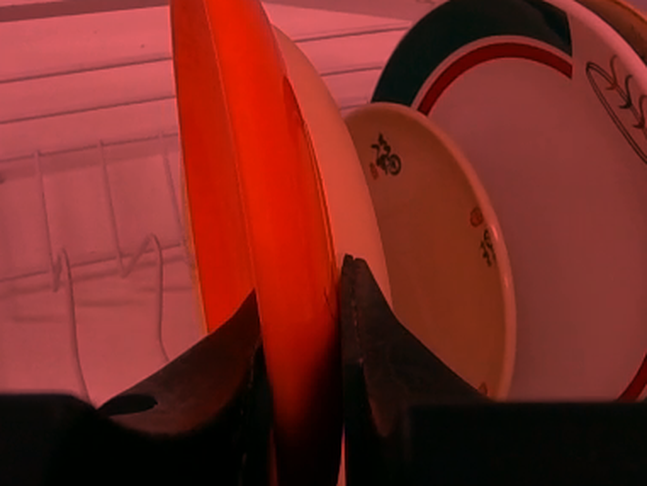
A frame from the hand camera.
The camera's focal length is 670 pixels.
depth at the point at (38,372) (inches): 13
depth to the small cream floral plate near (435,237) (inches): 10
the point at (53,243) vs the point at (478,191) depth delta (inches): 5
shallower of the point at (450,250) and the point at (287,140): point at (287,140)
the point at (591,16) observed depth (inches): 8
